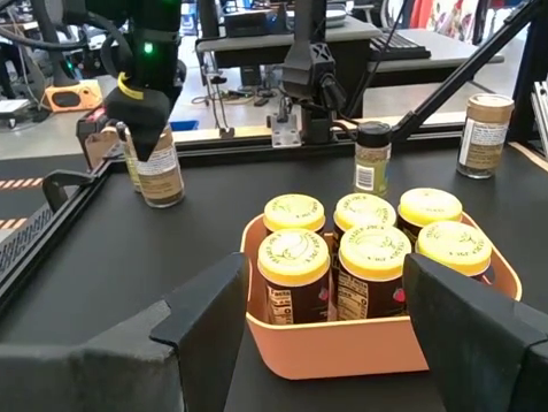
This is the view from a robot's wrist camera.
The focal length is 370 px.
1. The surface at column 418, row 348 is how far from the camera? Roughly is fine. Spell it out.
Ten inches
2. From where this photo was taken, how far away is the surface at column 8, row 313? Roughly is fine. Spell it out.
Fifteen inches
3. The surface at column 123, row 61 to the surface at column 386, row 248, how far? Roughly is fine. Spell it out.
Fourteen inches
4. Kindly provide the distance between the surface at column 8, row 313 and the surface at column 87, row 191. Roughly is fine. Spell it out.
Nine inches
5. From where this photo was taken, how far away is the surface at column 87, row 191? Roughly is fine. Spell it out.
Twenty-three inches
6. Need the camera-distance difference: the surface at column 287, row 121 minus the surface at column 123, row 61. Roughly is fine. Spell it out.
Twelve inches
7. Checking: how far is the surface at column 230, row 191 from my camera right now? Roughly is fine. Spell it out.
Twenty-two inches
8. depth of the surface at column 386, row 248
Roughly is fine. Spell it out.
Ten inches
